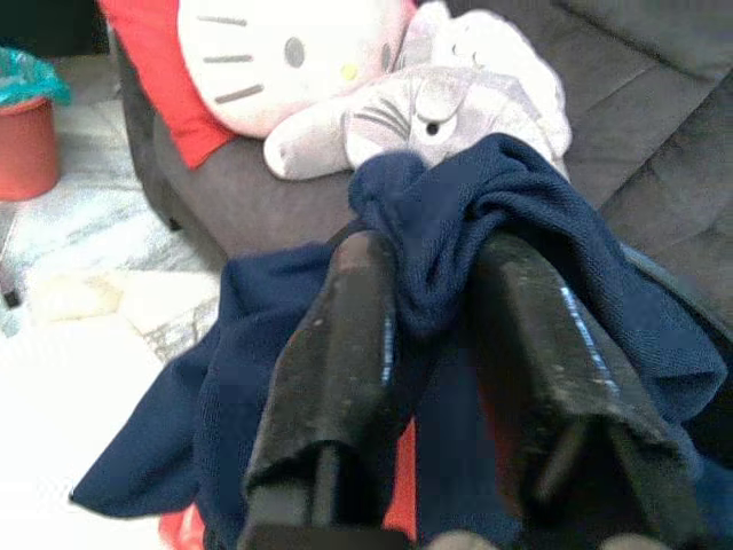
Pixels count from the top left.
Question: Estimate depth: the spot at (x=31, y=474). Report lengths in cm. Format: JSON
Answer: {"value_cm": 73.3}

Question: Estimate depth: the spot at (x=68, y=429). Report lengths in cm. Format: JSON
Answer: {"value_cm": 78.9}

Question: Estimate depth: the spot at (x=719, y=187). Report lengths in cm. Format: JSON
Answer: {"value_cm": 74.6}

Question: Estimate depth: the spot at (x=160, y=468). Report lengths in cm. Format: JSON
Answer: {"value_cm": 15.2}

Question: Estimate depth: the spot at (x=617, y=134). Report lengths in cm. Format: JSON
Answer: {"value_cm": 80.6}

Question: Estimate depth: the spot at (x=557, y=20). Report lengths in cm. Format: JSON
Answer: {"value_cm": 83.7}

